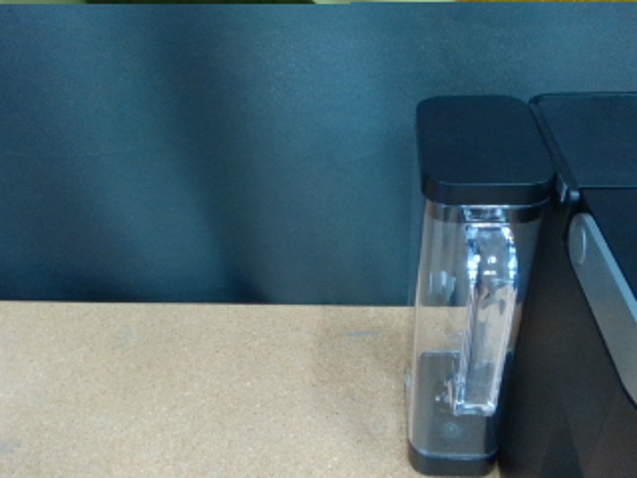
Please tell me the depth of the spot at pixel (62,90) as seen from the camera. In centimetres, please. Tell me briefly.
Estimated at 59.0 cm.
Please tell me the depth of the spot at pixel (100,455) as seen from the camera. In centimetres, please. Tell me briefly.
Estimated at 56.8 cm.
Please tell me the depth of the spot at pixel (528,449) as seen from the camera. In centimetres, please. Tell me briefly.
Estimated at 43.7 cm.
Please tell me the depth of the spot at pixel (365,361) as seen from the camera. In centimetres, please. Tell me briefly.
Estimated at 64.2 cm.
